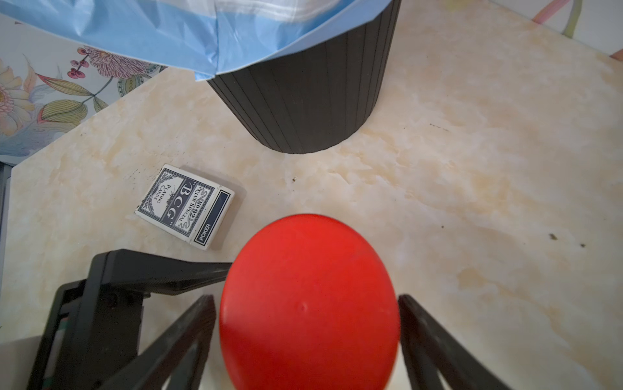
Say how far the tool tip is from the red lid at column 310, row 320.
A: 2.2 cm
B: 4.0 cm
A: 2.2 cm
